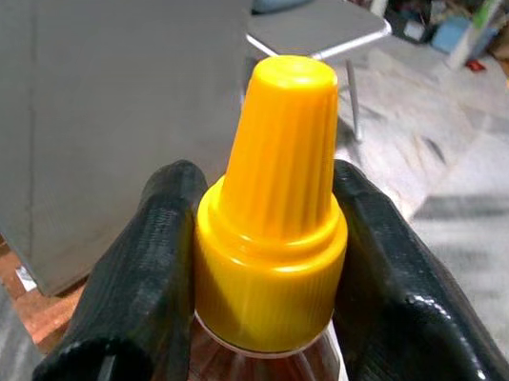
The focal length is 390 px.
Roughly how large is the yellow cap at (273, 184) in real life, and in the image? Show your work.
Physical size ≈ 5.3 cm
Edge pixels: (264, 352), (281, 56)
Apparent size = √((281 − 264)² + (352 − 56)²) = 296 px
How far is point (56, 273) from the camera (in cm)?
62.4
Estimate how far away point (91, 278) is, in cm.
6.0
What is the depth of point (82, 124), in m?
0.497
